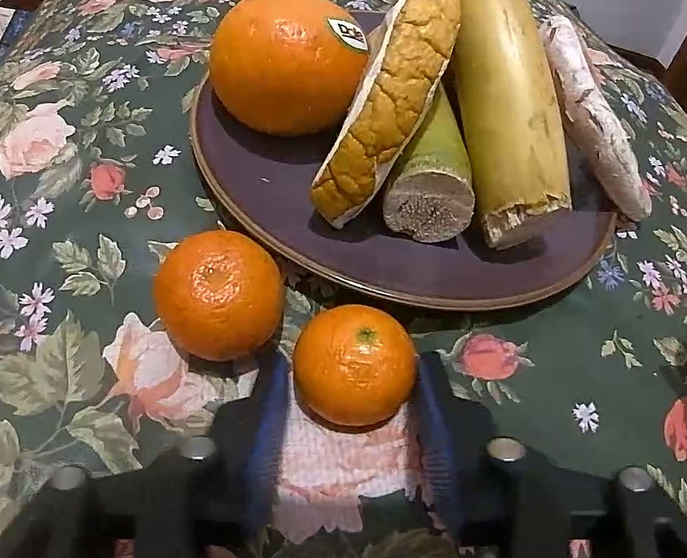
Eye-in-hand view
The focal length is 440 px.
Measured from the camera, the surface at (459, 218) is 0.15 meters away.
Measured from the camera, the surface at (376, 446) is 0.12 meters away.
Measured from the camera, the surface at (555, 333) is 0.14 meters away.
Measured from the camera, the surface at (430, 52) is 0.12 meters away.
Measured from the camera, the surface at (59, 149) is 0.15 meters away.
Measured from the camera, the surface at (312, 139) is 0.18 meters away.
